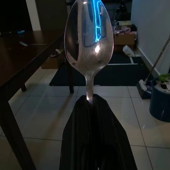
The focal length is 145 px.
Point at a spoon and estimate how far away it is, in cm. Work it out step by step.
Position in the image: (89, 31)
Edges: (65, 49), (113, 49)
Span in the image = 113 - 65 = 48 px
Actual span ≈ 4.0 cm
Distance = focal length * actual span / span in the image = 145 * 4.0 / 48 = 12.1 cm
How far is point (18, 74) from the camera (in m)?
0.618
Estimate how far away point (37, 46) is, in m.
0.937
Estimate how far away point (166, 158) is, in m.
0.954
